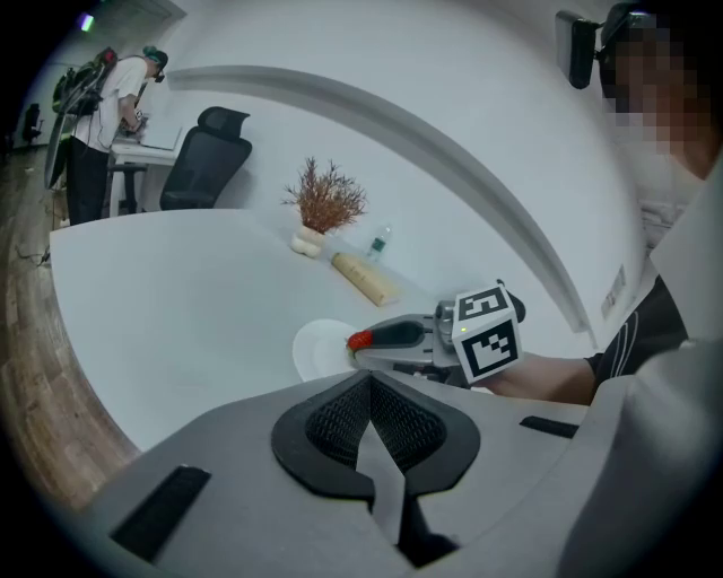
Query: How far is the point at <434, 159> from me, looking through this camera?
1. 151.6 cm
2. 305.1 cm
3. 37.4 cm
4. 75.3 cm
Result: 4.
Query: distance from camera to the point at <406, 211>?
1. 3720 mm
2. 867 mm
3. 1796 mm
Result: 2.
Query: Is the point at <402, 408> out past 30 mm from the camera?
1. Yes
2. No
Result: 1.
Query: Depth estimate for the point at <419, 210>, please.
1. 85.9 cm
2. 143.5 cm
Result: 1.
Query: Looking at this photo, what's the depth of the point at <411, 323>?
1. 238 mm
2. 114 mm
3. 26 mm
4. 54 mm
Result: 1.
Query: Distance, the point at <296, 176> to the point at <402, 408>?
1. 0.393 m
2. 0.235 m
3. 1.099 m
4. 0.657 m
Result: 3.
